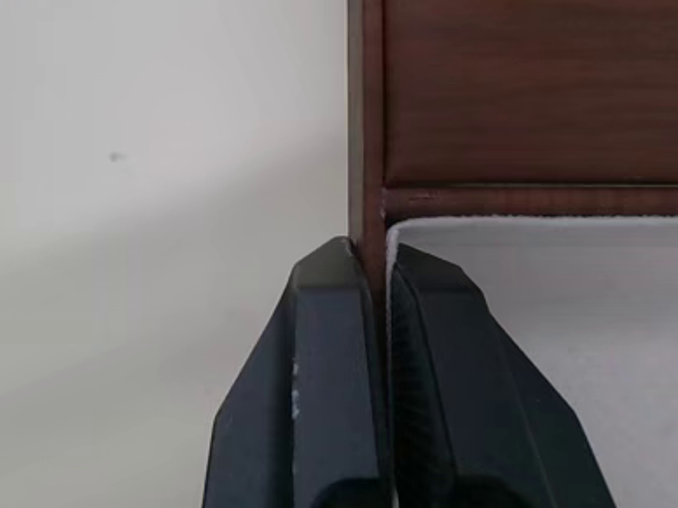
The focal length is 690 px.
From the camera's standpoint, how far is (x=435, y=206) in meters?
0.09

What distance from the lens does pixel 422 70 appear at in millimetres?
91

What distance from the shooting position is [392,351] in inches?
3.49

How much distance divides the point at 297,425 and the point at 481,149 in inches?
1.79

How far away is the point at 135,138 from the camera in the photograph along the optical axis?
0.654 feet

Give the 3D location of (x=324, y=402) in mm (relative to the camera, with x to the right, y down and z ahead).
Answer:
(-2, 14, 65)

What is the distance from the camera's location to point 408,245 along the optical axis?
0.10 m

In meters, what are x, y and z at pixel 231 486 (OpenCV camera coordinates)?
(-0.010, 0.021, 0.062)

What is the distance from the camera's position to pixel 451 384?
6.8cm

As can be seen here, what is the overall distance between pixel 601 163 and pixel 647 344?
0.04 metres

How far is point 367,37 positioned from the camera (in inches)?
3.53

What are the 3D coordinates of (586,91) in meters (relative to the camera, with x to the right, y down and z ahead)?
(0.034, -0.022, 0.093)

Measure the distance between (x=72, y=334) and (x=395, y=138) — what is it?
133 mm

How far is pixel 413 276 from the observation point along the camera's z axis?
9.0 cm

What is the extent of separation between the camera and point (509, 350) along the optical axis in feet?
0.25
